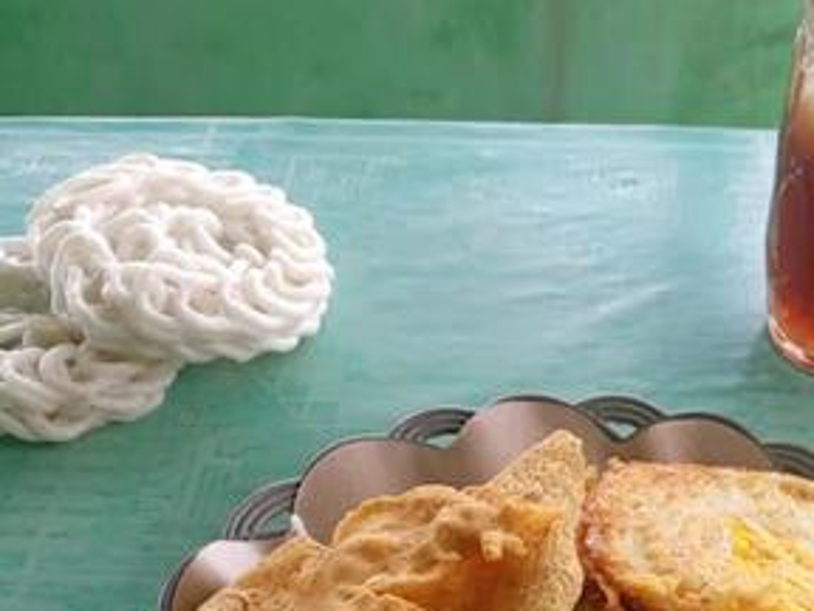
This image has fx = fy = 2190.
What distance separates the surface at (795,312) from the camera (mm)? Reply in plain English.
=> Its depth is about 681 millimeters.
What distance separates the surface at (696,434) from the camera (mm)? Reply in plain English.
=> Its depth is about 590 millimeters.
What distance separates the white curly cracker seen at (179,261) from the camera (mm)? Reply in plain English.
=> Its depth is about 666 millimeters.
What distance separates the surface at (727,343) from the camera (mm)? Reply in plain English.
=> Its depth is about 700 millimeters.
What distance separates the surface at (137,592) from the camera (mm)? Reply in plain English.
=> Its depth is about 594 millimeters.
